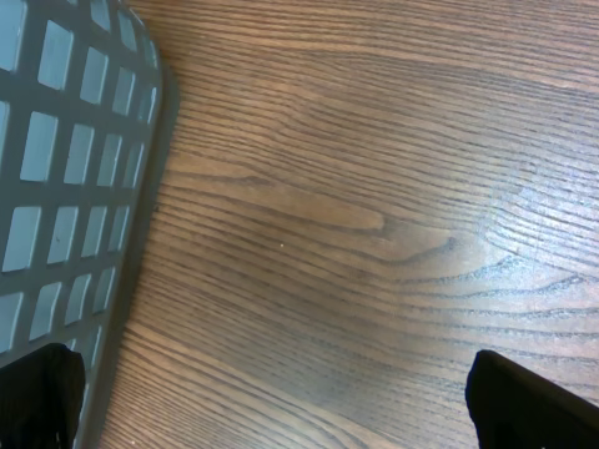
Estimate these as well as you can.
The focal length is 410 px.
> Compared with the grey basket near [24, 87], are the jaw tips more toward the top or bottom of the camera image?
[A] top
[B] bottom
B
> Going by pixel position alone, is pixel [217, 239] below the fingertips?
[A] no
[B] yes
A
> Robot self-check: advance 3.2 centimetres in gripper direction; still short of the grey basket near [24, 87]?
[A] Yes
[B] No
A
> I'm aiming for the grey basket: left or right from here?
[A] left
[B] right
A
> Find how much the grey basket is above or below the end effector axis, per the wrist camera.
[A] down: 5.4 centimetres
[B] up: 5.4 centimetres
B
